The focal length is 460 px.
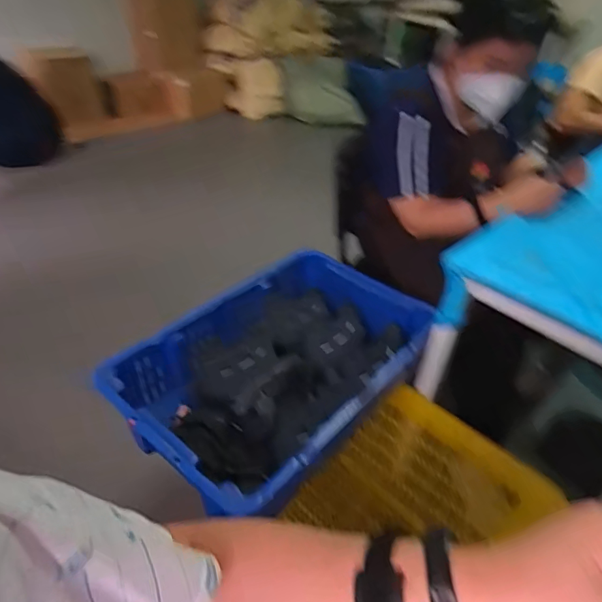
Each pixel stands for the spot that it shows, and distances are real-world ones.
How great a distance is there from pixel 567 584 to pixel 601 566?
0.83 inches

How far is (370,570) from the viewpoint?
308 mm

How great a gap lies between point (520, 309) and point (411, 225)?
1.300ft

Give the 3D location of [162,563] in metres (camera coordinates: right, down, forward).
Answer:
(-0.089, 0.169, 0.297)

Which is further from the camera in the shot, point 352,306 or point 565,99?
point 565,99

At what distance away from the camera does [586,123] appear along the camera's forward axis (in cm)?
179.5

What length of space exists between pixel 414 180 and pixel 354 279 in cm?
29.6

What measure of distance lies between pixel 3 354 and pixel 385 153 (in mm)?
1801

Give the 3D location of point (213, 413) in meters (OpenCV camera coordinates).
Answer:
(-0.194, 0.249, 1.019)

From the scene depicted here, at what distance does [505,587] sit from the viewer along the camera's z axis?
269mm

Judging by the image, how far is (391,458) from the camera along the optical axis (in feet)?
4.008

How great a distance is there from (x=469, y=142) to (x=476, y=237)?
1.124 ft

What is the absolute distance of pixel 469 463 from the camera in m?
1.090

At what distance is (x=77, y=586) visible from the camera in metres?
0.248

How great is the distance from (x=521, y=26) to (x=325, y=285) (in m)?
0.721

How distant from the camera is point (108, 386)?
0.899m

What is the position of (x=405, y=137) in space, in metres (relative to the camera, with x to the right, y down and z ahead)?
(0.266, -0.415, 1.169)

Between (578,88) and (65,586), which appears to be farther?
(578,88)

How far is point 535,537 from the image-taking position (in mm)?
277

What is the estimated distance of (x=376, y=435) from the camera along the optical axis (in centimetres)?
124.6

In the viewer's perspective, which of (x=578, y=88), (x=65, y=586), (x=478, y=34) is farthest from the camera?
(x=578, y=88)

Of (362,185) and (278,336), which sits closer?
(278,336)

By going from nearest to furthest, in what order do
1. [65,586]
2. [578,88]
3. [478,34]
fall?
1. [65,586]
2. [478,34]
3. [578,88]
